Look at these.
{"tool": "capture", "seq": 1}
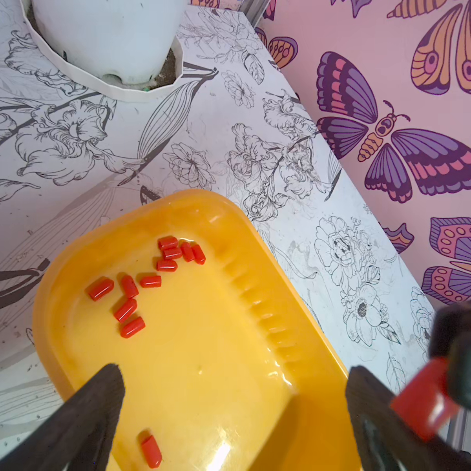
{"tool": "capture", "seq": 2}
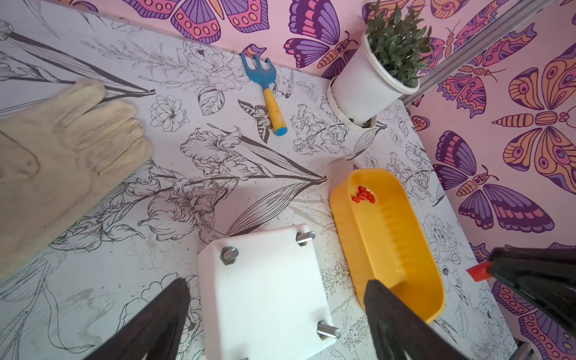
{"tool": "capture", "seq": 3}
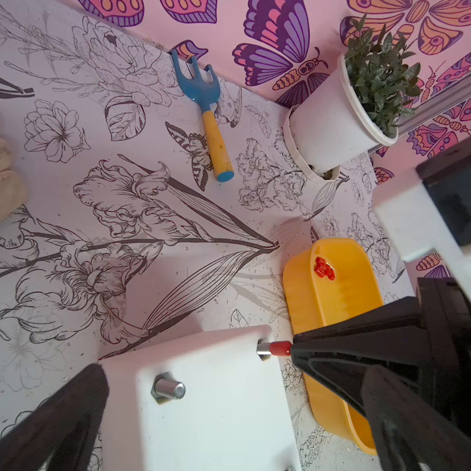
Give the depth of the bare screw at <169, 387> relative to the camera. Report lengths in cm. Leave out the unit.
14
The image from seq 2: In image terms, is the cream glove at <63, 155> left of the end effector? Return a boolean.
True
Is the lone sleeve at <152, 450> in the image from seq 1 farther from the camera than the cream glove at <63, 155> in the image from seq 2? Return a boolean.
False
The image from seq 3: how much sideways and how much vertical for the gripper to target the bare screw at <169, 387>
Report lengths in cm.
left by 4, then down by 5
